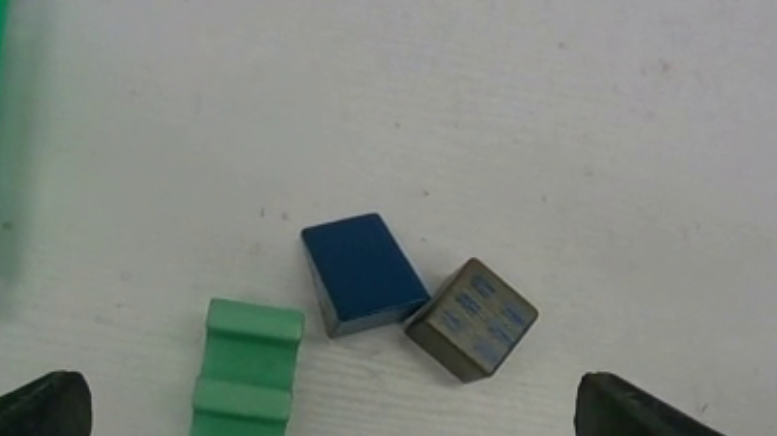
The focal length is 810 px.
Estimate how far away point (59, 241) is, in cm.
27.9
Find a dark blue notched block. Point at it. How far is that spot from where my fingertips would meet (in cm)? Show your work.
Where the fingertips would meet: at (323, 431), depth ≈ 14.8 cm
Dark blue notched block: at (366, 281), depth ≈ 26.1 cm
Ahead = object depth - fingertip depth = 26.1 - 14.8 = 11.3 cm
Right of the fingertips ≈ 0.8 cm
Down from the fingertips ≈ -3.0 cm
Distance = sqrt(ahead^2 + right^2 + down^2) = sqrt(11.3^2 + 0.8^2 + (-3.0)^2) = 11.7 cm
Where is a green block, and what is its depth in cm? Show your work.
Position in the image: (242, 395)
Edges: (194, 393), (289, 407)
Size in the image = sqrt((289 - 194)^2 + (407 - 393)^2) = 96 px
Actual size ≈ 2.9 cm
Distance from the camera = focal length * actual size / size in the image = 810 * 2.9 / 96 = 24.5 cm
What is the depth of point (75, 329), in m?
0.27
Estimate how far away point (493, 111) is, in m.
0.31
